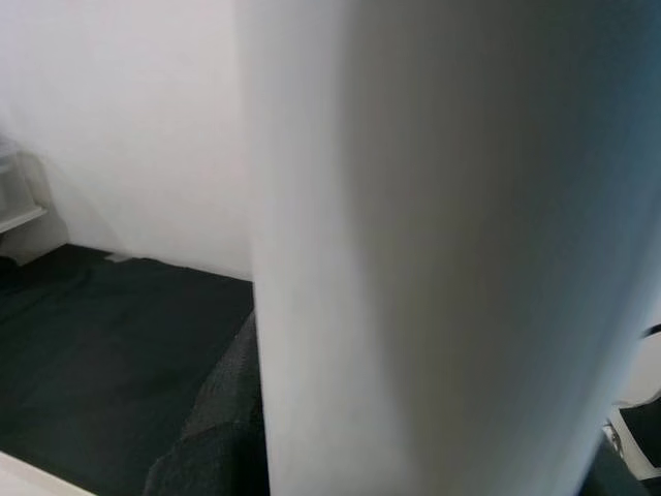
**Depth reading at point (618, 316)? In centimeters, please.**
8.3 cm from the camera.

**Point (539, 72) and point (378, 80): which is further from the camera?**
It's point (378, 80).

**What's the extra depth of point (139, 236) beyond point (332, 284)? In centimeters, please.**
That's about 78.8 cm.

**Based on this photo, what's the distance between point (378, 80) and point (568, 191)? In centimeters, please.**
approx 6.2 cm

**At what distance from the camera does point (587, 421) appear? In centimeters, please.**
7.2 cm.

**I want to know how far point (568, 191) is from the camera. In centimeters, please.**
It's 7.3 cm away.

